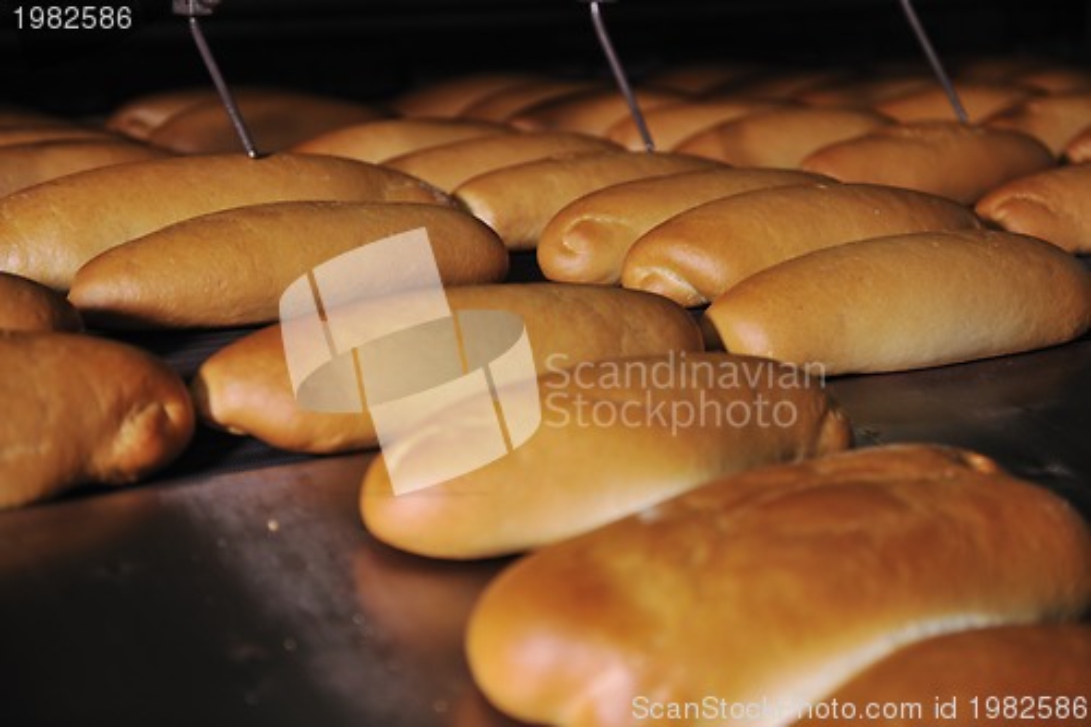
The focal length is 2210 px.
1. Estimate the true distance between the baked bun @ (775,232) and the crusty bread roll @ (542,311).
(a) 51.3 cm
(b) 20.4 cm
(c) 81.3 cm
(d) 32.4 cm
(b) 20.4 cm
2. So how far away from us is pixel (594,608) in this picture?
(a) 122.7 cm
(b) 82.2 cm
(b) 82.2 cm
3. Quick check: how far is the metal rod @ (223,90) from pixel (764,487)?
(a) 567.7 cm
(b) 125.9 cm
(c) 59.3 cm
(d) 267.3 cm
(c) 59.3 cm
4. Between pixel (594,608) and pixel (718,404), what's the distance?
(a) 7.7 cm
(b) 62.4 cm
(c) 15.5 cm
(d) 31.1 cm
(c) 15.5 cm
